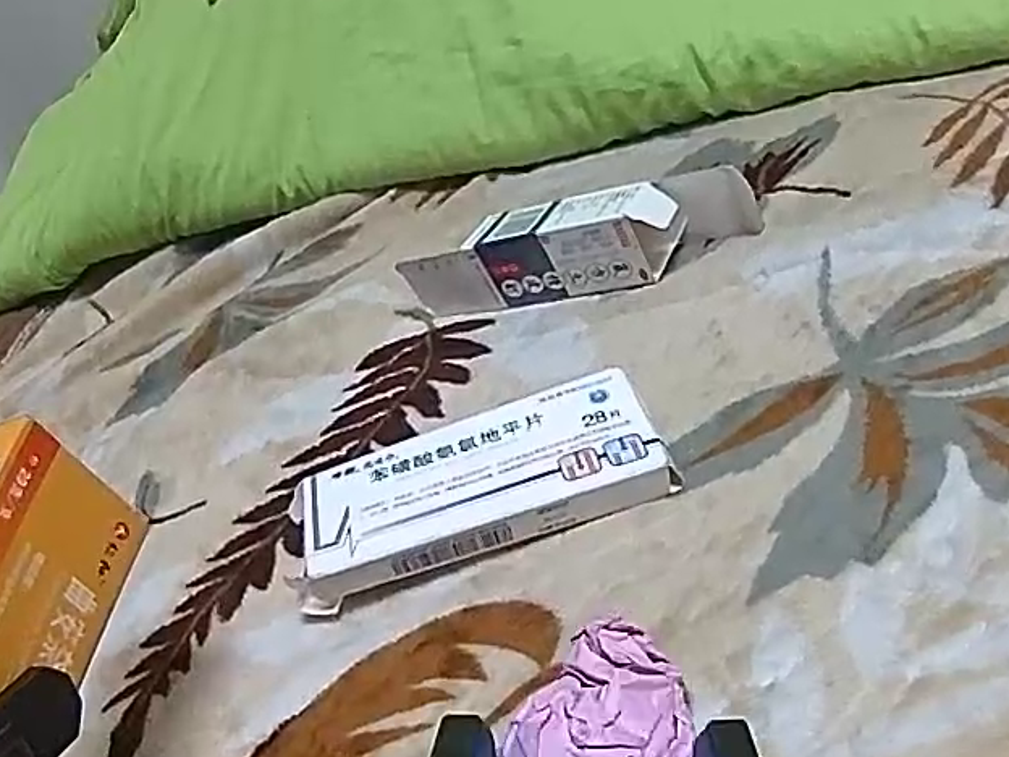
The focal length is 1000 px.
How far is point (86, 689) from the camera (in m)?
0.306
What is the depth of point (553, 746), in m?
0.120
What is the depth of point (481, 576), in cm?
29.0
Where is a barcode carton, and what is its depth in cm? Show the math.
Position in the image: (569, 455)
Edges: (304, 548), (652, 426)
Size in the image = √((652 − 304)² + (548 − 426)²) = 369 px
Physical size ≈ 11.1 cm
Depth = focal length × physical size / size in the image = 1000 × 11.1 / 369 = 30.1 cm
